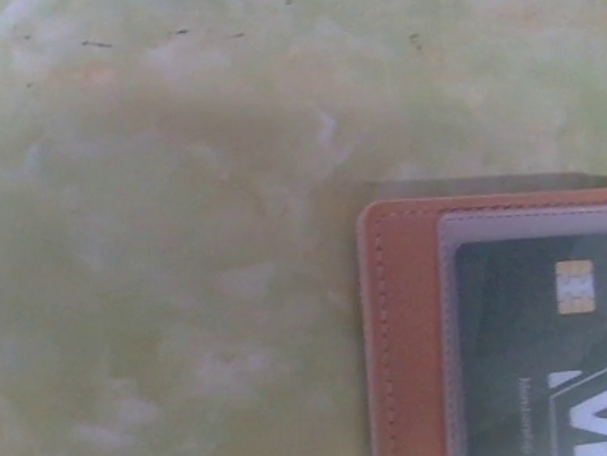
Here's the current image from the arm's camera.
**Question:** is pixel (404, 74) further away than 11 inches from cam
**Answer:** No.

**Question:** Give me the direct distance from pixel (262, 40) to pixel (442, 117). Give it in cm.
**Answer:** 4.2 centimetres.

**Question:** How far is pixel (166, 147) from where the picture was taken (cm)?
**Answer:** 12.6 centimetres.

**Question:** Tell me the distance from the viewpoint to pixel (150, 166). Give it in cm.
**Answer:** 12.5 centimetres.

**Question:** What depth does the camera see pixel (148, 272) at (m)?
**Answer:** 0.123 metres.

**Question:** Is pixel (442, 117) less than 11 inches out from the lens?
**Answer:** Yes.

